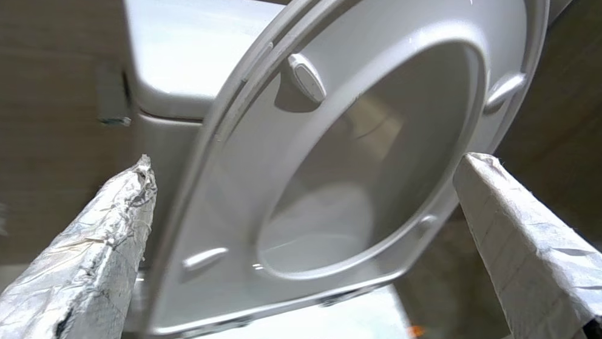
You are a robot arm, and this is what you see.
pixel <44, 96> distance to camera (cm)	56
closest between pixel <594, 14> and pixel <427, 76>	pixel <427, 76>
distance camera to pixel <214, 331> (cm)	52
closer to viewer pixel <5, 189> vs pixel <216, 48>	pixel <216, 48>
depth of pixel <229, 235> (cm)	38
